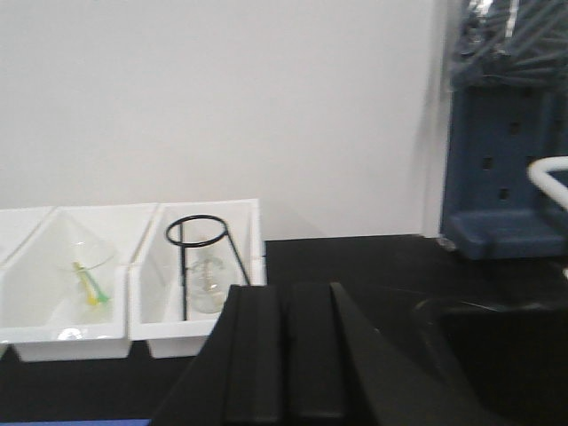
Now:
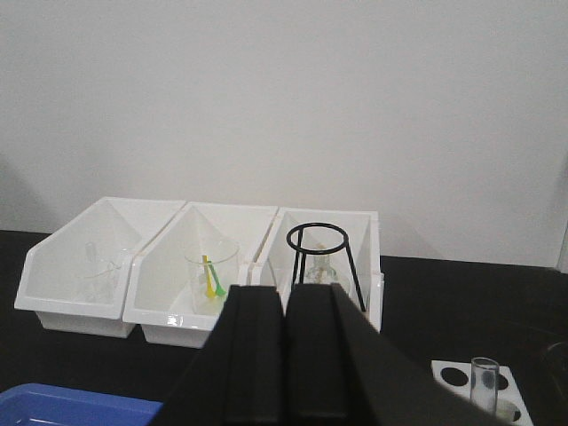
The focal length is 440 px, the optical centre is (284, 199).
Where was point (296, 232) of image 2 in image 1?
[176, 227]
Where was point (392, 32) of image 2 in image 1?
[255, 21]
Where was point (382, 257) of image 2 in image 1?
[268, 242]
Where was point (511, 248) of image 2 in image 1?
[382, 220]
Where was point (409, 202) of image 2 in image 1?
[289, 186]
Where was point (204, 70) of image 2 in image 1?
[60, 62]
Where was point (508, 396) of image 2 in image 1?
hidden
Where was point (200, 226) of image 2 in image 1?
[73, 232]
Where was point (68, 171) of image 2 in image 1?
out of view
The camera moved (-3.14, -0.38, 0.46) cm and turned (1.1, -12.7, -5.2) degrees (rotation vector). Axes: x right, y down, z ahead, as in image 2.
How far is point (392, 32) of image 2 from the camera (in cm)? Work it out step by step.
In image 1: (255, 21)
Lens distortion: small
Without the rotation = (255, 21) rotated by (-1.1, 12.7, 5.2) degrees = (369, 31)
Shift in x = 369 − 392 = -23 px
Pixels from centre = 369 − 284 = 85 px
Depth = (focal length × move right − pixels from centre × move ahead) / shift = (440 × (-3.14) − 85 × 0.46) / (-23) = (-1381.6 − 39.1) / (-23) = -1420.7 / (-23) = 61.8 cm
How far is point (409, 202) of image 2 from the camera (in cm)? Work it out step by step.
In image 1: (289, 186)
Lens distortion: small
Without the rotation = (289, 186) rotated by (-1.1, 12.7, 5.2) degrees = (389, 199)
Shift in x = 389 − 409 = -20 px
Pixels from centre = 389 − 284 = 105 px
Depth = (focal length × move right − pixels from centre × move ahead) / shift = (440 × (-3.14) − 105 × 0.46) / (-20) = (-1381.6 − 48.3) / (-20) = -1429.9 / (-20) = 71.5 cm
